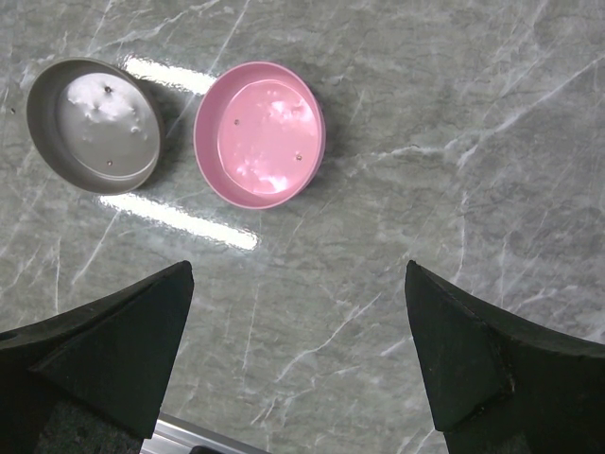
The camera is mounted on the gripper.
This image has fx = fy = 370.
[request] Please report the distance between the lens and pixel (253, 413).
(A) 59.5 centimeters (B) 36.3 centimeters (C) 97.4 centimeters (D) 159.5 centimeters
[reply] B
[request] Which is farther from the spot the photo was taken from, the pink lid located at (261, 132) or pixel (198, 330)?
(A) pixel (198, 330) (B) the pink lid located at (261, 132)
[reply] A
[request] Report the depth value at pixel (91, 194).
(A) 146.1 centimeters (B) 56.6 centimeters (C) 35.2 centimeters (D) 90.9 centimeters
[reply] C
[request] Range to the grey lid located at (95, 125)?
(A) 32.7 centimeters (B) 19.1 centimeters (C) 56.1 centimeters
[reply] A
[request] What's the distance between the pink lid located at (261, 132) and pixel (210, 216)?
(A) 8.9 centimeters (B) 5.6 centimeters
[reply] A
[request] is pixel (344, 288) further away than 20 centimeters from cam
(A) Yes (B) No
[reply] A
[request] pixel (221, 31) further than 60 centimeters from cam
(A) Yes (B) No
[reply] B
